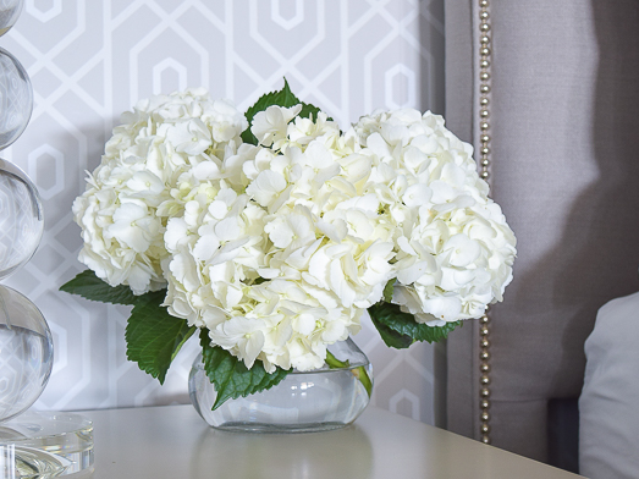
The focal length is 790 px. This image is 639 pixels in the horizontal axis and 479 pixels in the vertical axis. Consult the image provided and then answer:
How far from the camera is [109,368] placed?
1.03 m

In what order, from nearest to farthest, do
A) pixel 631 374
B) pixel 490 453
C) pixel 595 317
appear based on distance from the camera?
pixel 490 453 < pixel 631 374 < pixel 595 317

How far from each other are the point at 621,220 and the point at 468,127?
244 mm

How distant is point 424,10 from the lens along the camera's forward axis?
46.4 inches

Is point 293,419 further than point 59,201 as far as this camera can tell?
No

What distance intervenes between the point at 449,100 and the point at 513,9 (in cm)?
15

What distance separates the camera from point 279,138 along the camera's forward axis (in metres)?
0.72

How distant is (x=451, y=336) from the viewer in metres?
1.12

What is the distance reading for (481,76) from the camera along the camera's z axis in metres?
1.07

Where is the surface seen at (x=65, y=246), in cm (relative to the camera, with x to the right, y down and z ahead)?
(-33, 1, 101)

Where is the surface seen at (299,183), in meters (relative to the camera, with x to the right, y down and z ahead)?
(-0.02, -0.05, 0.65)

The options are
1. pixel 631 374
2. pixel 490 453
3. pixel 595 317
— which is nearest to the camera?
pixel 490 453

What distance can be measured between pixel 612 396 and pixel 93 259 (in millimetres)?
615

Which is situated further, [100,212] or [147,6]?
[147,6]

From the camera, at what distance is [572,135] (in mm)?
1065

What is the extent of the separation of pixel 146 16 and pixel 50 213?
285 millimetres

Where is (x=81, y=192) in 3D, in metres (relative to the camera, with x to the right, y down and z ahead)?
(-0.31, -0.06, 1.02)

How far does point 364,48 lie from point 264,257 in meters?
0.57

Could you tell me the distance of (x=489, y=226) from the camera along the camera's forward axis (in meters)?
0.70

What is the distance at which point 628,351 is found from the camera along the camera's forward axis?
920 millimetres

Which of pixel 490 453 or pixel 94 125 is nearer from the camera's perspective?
pixel 490 453

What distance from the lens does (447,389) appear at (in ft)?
3.76

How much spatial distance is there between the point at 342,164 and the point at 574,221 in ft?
1.66
